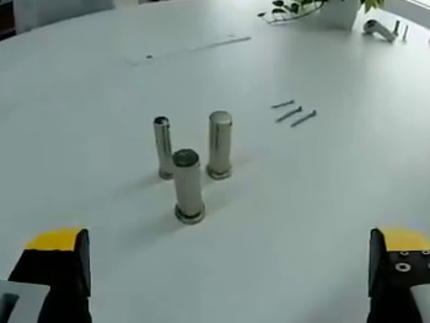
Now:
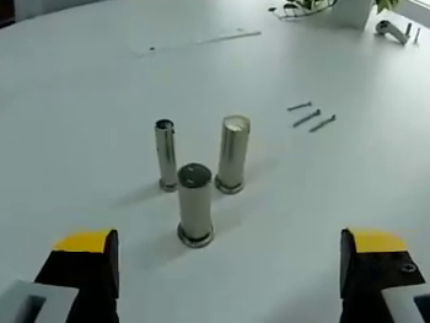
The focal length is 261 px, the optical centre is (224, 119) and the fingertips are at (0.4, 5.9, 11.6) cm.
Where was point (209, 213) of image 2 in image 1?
[200, 194]
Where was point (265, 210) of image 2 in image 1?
[250, 193]
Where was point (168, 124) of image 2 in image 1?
[164, 120]
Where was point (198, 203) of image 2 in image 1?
[190, 185]
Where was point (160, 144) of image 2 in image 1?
[158, 137]
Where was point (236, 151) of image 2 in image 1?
[221, 142]
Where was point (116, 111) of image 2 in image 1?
[116, 113]
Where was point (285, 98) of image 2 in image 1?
[271, 97]
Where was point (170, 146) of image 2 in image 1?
[166, 139]
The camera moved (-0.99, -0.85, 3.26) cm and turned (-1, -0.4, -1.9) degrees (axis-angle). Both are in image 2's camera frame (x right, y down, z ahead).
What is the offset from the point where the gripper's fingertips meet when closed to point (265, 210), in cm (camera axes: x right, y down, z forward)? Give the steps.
In image 1: (250, 193)
Lens distortion: too large to triangulate
Depth ≈ 19.7 cm
Right of the camera ≈ 3.3 cm
Down from the camera ≈ 7.3 cm
Offset = (right, down, depth) - fingertips = (3.3, 7.3, 19.7) - (0.4, 5.9, 11.6) = (2.9, 1.4, 8.1) cm
Between the fingers? no
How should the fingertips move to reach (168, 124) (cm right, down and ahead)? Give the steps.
In image 1: (164, 120)
Lens distortion: small
Without the rotation = (164, 120) rotated by (1, 0.4, 1.9) degrees = (166, 113)
Disparity in y = 113 - 124 = -11 px
Pixels from centre = 113 - 119 = -6 px
Depth = (focal length · move down - pixels from centre · move ahead) / disparity = (261 · (-0.85) - (-6) · 3.26) / (-11) = (-221.85 - (-19.56)) / (-11) = -202.29 / (-11) = 18.4 cm
Right of the camera = (x - centre x) · depth / focal length = (168 - 224) · 18.4 / 261 = -3.9 cm
Down from the camera = (y - centre y) · depth / focal length = (124 - 119) · 18.4 / 261 = 0.4 cm
Offset = (right, down, depth) - fingertips = (-3.9, 0.4, 18.4) - (0.4, 5.9, 11.6) = (-4.3, -5.5, 6.8) cm
Between the fingers? no
